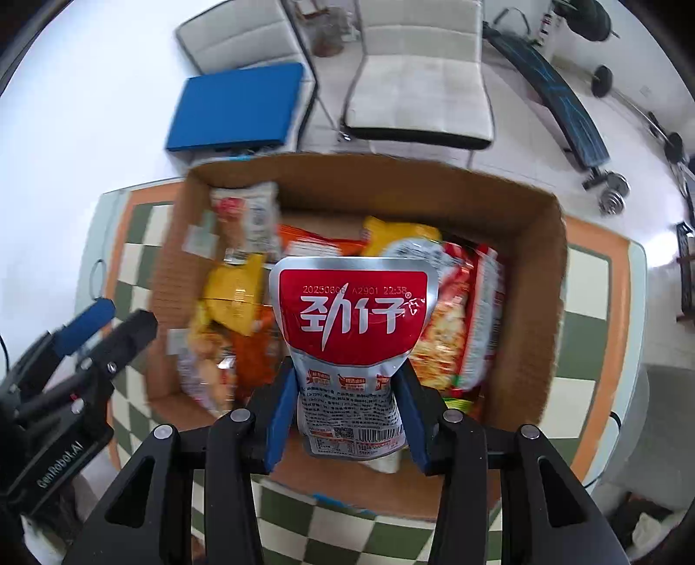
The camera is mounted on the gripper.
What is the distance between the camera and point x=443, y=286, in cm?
23.0 cm from the camera.

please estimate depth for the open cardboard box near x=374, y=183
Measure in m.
0.215 m, roughly.

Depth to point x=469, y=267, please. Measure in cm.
I'd estimate 23.0 cm.

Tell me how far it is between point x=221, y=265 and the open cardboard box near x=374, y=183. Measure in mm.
About 201 mm apart.

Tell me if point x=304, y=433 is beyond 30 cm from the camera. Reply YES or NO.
NO.

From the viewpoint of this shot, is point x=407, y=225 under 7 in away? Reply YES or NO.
NO.

